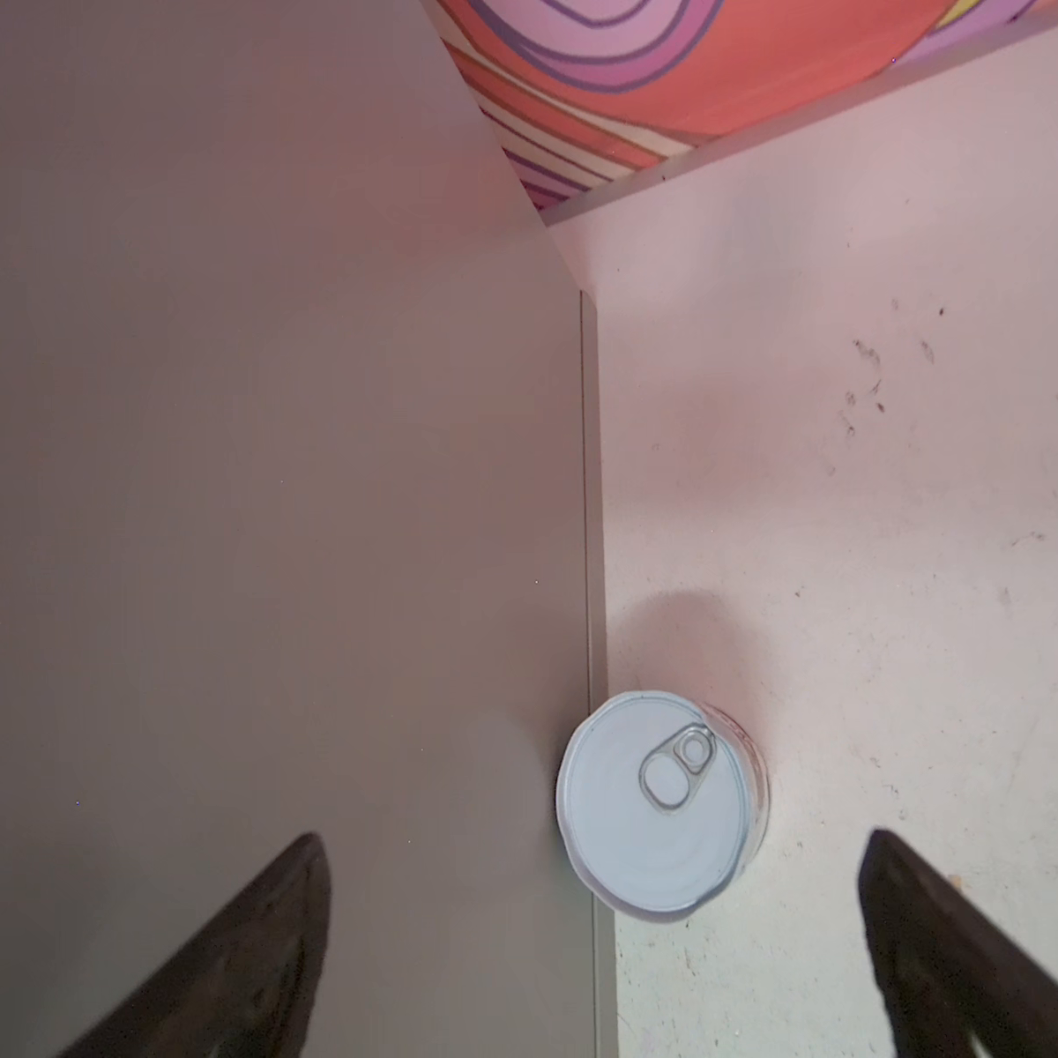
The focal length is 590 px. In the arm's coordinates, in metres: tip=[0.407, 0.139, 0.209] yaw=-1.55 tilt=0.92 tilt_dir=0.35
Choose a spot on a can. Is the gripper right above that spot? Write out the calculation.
Can: pixel (662, 799)
Where the gripper would land: (728, 817)
Error right in the picture ~ -0.024 m
Error up in the picture ~ 0.005 m
Picture right, in the arm's axes = (cos(yaw), sin(yaw)) = (cos(-1.55), sin(-1.55)) = (0.021, -1.000)
Picture up, in the arm's axes = (-sin(yaw), cos(yaw)) = (1.000, 0.021)
Move = error right * picture right + error up * picture up = -0.024 * (0.021, -1.000) + 0.005 * (1.000, 0.021) = (0.004, 0.024) m
New position = tip + move = (0.407, 0.139) + (0.004, 0.024) = (0.411, 0.163) m
Distance to move = sqrt(0.004**2 + 0.024**2) = 0.024 m
Lined up (within 0.02 m)? 0.024 >= 0.02, so no
